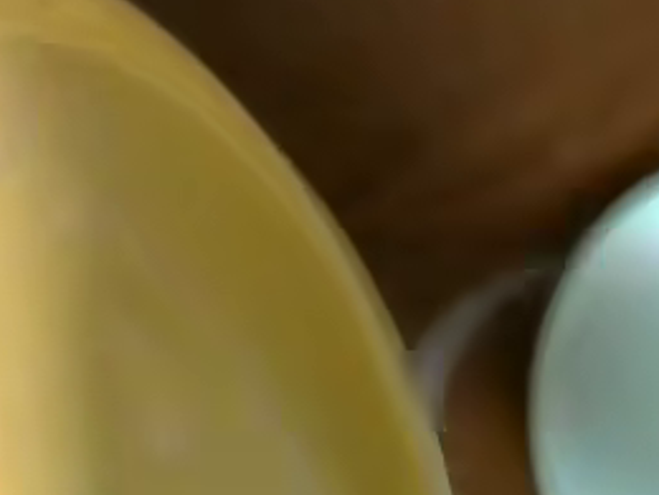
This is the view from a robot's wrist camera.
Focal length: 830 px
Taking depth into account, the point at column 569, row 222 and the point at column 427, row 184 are 55 mm apart.
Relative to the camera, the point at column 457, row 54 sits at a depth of 305 mm.
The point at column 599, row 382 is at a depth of 283 mm.
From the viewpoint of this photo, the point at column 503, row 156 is 298 mm away.
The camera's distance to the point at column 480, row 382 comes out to 277 mm.
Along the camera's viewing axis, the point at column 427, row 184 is 291 mm out.
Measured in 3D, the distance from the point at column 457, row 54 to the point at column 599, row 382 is 130 mm.
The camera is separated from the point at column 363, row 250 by 281 mm.
